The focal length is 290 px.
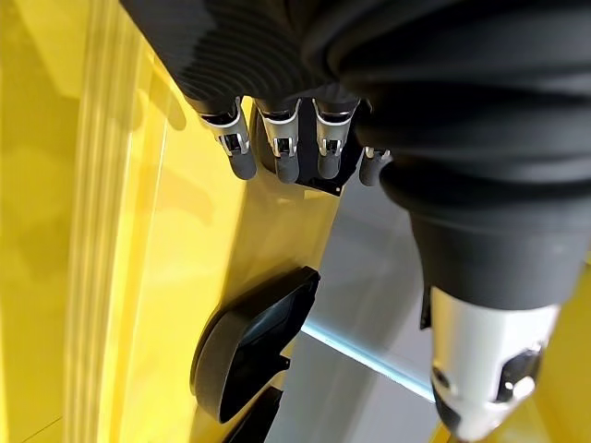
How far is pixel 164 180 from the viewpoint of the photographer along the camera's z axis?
0.618ft

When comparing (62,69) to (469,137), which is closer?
(469,137)

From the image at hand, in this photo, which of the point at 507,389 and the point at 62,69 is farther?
the point at 62,69

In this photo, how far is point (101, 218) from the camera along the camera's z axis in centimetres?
17.7

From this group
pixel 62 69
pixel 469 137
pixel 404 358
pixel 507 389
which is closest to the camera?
pixel 469 137

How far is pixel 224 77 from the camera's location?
8.7 cm

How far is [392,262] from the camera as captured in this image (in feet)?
2.541

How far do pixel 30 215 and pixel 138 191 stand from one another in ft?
0.759

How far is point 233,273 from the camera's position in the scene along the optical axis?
336mm

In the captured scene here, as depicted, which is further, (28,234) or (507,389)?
(28,234)

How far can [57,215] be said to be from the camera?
332 mm

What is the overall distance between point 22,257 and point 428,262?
42.0 cm

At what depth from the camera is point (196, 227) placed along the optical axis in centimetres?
24.2

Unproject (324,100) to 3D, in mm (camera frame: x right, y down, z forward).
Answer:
(10, -63, 132)

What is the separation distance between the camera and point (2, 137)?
0.265 meters

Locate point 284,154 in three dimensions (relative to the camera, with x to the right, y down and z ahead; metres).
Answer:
(-0.010, -0.051, 0.176)

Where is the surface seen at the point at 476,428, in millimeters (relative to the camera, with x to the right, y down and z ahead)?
(45, 49, 75)

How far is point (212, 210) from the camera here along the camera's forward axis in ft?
0.836

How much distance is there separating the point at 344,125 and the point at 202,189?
0.127 metres

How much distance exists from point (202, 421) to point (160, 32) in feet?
1.520

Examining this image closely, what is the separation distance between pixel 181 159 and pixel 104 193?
50 mm

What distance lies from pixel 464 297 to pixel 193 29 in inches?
3.43

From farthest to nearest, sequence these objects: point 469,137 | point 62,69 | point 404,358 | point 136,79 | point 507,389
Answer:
1. point 404,358
2. point 62,69
3. point 136,79
4. point 507,389
5. point 469,137
